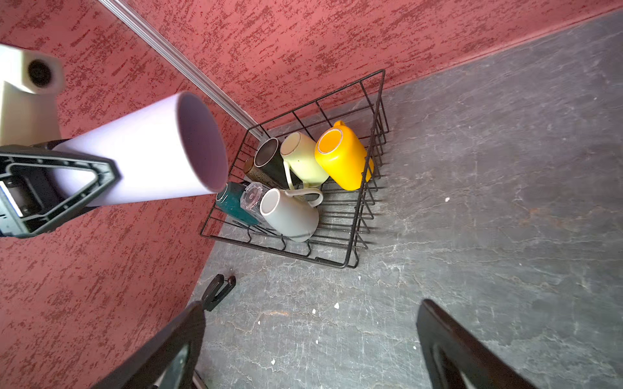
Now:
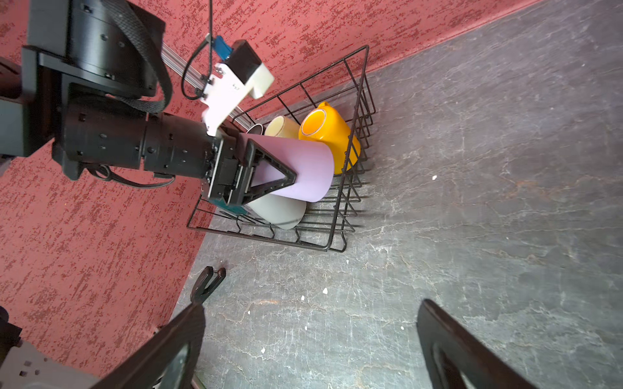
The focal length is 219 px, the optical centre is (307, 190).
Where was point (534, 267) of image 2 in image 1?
[547, 294]
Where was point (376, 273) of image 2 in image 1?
[389, 291]
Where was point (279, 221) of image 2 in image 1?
[291, 234]
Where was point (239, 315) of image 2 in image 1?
[249, 324]
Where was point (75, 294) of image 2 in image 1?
[90, 296]
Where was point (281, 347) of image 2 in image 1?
[292, 359]
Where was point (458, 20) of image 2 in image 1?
[470, 46]
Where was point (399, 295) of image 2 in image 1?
[412, 315]
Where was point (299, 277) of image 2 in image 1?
[310, 290]
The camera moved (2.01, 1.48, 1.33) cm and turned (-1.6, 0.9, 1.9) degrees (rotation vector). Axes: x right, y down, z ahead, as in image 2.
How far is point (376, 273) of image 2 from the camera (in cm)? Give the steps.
Match in image 1: (389, 291)
Lens distortion: small, but non-square pixels can throw off triangulation
Depth ≈ 32.7 cm
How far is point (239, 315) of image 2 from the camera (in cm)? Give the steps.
Match in image 1: (249, 324)
Lens distortion: small, but non-square pixels can throw off triangulation
Depth ≈ 46.9 cm
